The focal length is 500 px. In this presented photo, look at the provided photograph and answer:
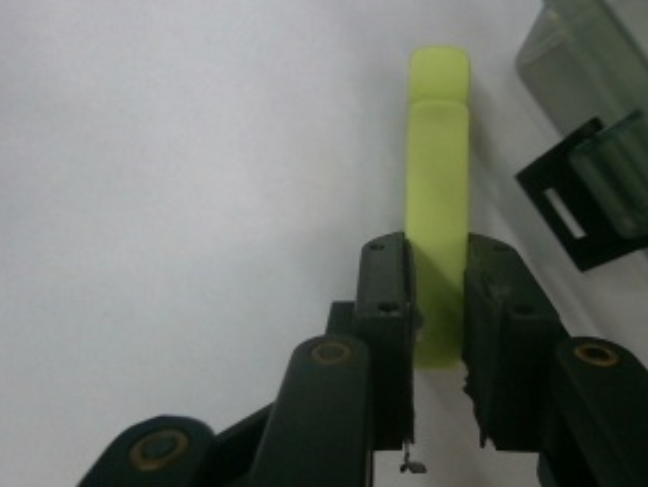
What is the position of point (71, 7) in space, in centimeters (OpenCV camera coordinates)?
(-6.3, -5.9, 13.3)

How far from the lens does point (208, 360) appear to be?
4.77 inches

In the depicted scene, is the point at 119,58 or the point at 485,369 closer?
the point at 485,369

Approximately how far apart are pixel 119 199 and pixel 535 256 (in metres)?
0.102

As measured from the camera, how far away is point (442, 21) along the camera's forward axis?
0.394 feet

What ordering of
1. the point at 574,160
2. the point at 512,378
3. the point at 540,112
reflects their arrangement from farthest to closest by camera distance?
the point at 540,112, the point at 574,160, the point at 512,378

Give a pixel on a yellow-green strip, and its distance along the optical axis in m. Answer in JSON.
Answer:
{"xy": [435, 183], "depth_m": 0.084}

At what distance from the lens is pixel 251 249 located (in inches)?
4.80

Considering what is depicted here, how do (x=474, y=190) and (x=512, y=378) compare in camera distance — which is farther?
(x=474, y=190)

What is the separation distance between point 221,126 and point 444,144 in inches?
2.47

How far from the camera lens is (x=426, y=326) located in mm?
84

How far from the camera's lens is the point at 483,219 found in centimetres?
11.5

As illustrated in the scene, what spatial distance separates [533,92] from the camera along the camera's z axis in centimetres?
11.3

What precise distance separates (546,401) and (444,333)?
20mm

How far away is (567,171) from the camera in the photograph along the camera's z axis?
0.095 meters

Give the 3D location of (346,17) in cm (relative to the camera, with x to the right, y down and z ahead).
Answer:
(0.6, -5.6, 12.4)

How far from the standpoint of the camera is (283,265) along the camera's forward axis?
0.121 m

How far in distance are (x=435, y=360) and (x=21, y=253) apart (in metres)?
0.104
